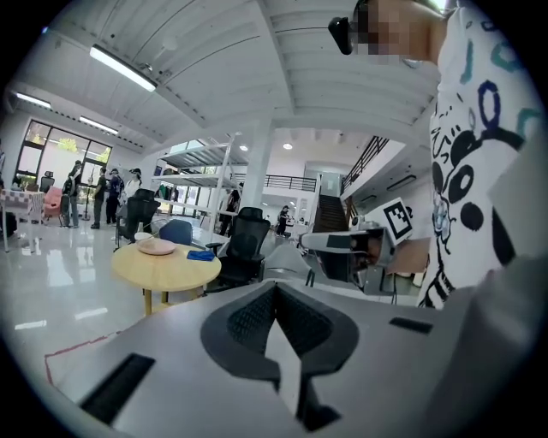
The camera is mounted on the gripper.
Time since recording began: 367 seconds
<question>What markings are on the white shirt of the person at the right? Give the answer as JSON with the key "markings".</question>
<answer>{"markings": "black cartoon panda-like drawings, with some blue and green shapes near the top"}</answer>
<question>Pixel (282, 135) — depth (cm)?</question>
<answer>around 630 cm</answer>
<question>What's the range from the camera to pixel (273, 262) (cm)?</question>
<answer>around 132 cm</answer>
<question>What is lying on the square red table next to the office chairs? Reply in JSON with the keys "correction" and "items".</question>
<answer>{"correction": "The table is round and yellow, not square and red.", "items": ["a round pinkish plate-like object", "a blue item"]}</answer>
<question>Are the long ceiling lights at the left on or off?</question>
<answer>Switched on</answer>
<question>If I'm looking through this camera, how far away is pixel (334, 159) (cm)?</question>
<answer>around 673 cm</answer>
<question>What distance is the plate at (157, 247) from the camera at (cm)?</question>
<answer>around 61 cm</answer>
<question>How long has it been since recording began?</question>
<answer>It has been 367 seconds since recording began.</answer>
